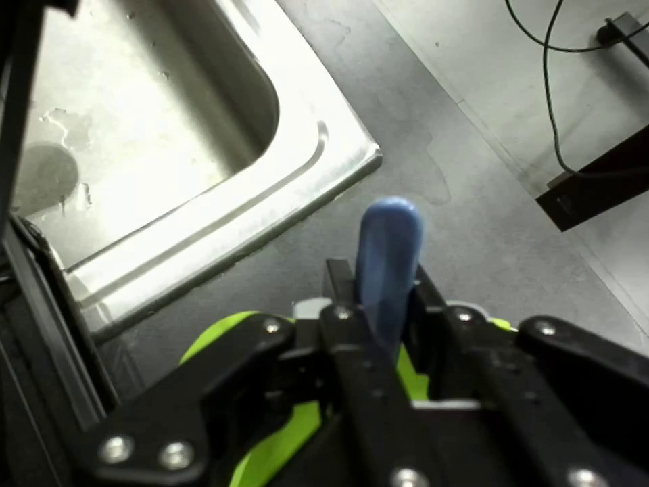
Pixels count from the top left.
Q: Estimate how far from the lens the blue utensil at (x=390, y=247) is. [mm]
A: around 147mm
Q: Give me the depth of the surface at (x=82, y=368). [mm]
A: around 217mm
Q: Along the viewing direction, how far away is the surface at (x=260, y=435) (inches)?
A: around 4.5in
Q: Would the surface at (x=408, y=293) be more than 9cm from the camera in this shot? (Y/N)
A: Y
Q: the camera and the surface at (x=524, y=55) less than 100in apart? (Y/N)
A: Y
